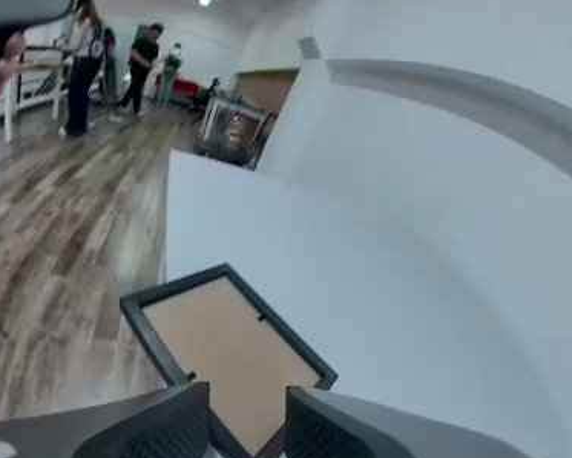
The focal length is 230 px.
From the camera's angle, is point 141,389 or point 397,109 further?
point 397,109

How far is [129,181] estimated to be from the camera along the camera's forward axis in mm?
1654

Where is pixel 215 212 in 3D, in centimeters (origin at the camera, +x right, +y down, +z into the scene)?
(-10.1, -2.6, 32.6)

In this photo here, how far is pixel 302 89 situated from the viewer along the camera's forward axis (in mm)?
2008

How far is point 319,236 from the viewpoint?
418 mm

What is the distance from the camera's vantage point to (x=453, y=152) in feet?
3.109

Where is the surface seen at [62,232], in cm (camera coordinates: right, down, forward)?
(-122.3, -4.0, 94.1)

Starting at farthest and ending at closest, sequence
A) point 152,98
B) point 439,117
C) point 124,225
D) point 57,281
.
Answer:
point 152,98 > point 124,225 > point 439,117 > point 57,281

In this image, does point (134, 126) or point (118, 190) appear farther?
point (134, 126)

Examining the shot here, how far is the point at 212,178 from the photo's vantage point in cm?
42.7

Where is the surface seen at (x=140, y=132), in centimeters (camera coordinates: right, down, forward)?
(-191.6, -140.1, 275.4)

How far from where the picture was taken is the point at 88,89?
6.187ft

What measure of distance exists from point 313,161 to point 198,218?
1767 mm

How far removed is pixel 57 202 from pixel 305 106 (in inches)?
81.23

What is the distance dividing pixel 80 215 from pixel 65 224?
129 mm

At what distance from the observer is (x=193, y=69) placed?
5.089 metres

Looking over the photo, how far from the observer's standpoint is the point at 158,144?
2624 mm

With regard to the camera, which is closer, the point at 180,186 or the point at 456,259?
the point at 180,186

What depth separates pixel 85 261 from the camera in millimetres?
885

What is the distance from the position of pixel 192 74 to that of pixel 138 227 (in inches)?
223.39

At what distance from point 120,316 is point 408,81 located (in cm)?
191.6

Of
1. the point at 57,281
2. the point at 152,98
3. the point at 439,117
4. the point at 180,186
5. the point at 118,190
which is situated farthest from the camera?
the point at 152,98

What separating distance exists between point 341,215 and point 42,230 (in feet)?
4.864
